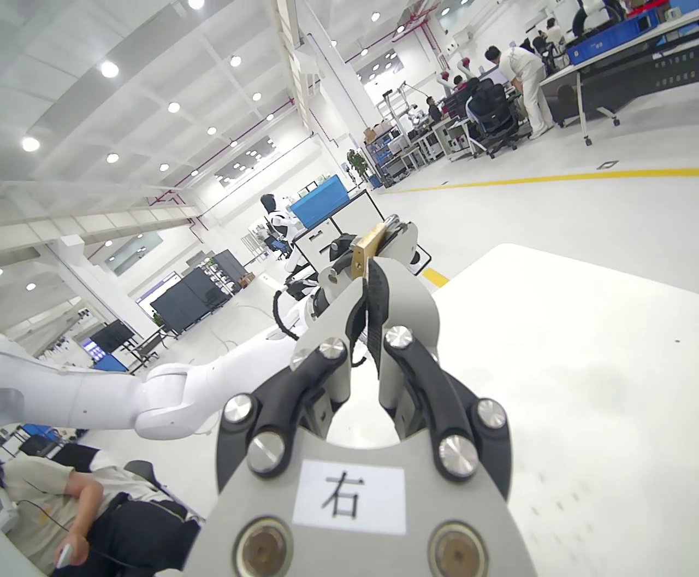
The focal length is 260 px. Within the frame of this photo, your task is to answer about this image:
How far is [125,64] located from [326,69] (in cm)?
325.0

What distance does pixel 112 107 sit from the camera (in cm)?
343.7

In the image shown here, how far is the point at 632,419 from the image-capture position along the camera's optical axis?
0.248 m

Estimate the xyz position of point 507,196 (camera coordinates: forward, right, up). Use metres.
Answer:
(2.715, 1.640, 0.866)

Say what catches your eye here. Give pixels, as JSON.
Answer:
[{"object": "padlock", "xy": [364, 244]}]

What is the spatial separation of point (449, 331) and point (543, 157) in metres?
3.486

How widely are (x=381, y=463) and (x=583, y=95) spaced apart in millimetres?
3747

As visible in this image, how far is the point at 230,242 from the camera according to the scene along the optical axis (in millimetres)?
6463

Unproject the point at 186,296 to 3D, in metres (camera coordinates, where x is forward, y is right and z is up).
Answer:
(4.812, -3.075, -0.324)

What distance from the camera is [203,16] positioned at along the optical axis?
3.189m

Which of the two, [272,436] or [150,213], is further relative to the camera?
[150,213]

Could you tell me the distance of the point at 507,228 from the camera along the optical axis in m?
2.241

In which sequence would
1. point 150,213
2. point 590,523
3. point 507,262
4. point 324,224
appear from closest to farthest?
1. point 590,523
2. point 507,262
3. point 324,224
4. point 150,213

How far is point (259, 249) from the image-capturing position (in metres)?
6.539

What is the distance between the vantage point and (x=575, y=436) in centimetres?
27.0

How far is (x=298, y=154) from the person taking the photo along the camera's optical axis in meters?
6.475

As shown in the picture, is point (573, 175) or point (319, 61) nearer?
point (573, 175)

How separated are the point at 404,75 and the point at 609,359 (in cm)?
777.6
